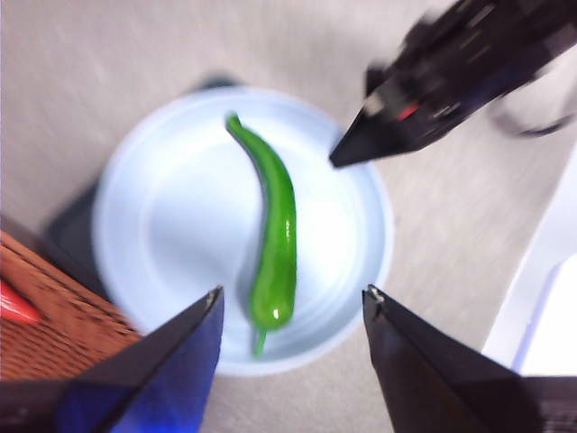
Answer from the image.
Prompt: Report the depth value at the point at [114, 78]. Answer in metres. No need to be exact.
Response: 0.47 m

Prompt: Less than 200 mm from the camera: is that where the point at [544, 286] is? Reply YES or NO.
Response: NO

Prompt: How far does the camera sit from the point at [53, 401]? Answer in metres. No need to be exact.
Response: 0.05 m

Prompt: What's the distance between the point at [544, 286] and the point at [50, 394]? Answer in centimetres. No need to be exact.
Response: 45 cm

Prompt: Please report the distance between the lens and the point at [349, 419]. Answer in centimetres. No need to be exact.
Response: 34 cm

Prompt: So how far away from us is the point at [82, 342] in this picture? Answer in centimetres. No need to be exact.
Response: 33 cm

